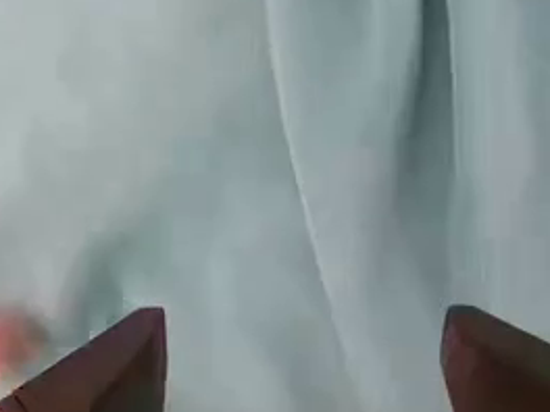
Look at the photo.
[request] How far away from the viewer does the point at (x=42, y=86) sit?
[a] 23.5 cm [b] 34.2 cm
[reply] [a] 23.5 cm
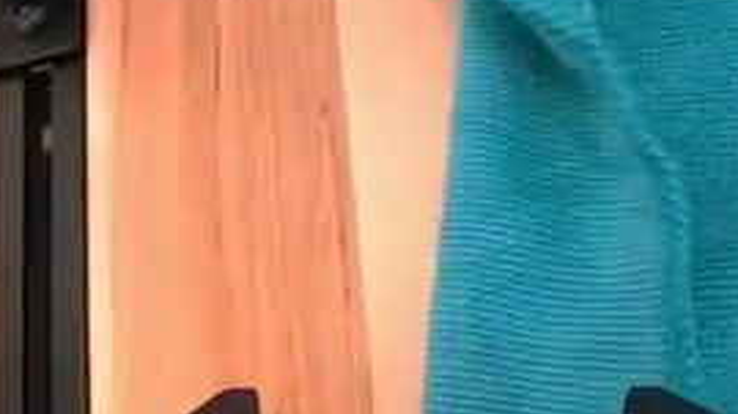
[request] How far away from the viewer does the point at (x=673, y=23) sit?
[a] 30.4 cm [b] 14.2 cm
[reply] [b] 14.2 cm
